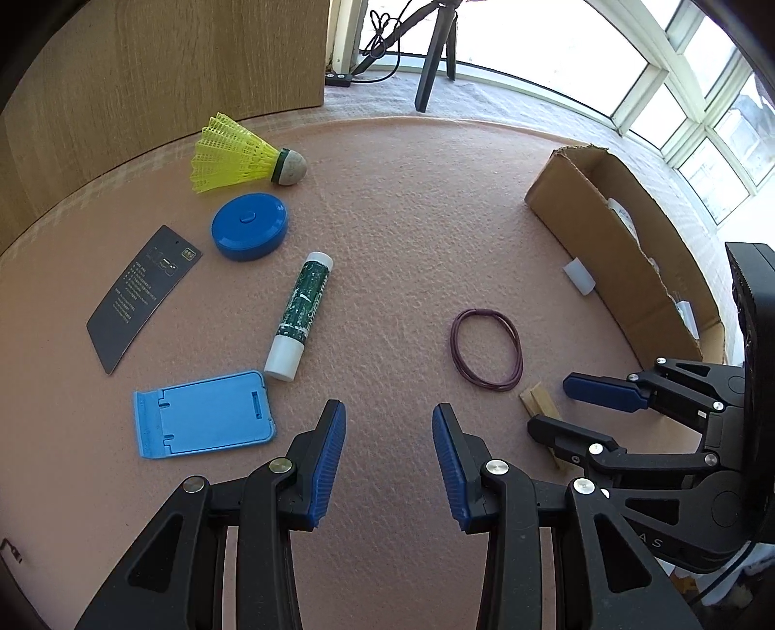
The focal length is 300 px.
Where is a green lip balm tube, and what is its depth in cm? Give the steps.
Location: (303, 311)
Opposite edges: (284, 310), (313, 320)
Span in pixels = sqrt((313 - 284)^2 + (320 - 310)^2) = 31 px
Actual span ≈ 1.5 cm
Depth = focal length * actual span / span in pixels = 300 * 1.5 / 31 = 14.5 cm
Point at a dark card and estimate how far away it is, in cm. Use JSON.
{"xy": [141, 296], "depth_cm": 13.8}
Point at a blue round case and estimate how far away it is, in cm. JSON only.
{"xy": [249, 226], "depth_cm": 15.7}
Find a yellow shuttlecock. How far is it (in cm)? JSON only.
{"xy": [243, 159], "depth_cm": 15.6}
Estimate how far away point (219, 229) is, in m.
0.153
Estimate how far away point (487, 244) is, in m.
0.204
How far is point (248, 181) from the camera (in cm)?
18.6
